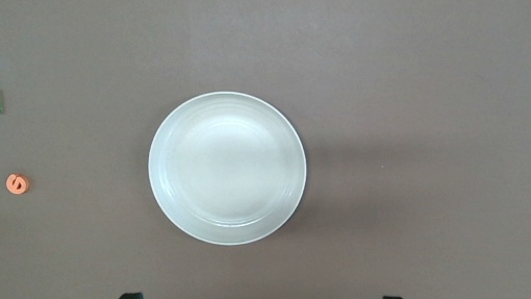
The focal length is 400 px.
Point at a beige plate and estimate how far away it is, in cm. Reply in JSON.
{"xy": [227, 168], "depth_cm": 52.8}
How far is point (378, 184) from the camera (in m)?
0.537
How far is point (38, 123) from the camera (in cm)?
52.0
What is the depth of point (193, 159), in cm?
52.5
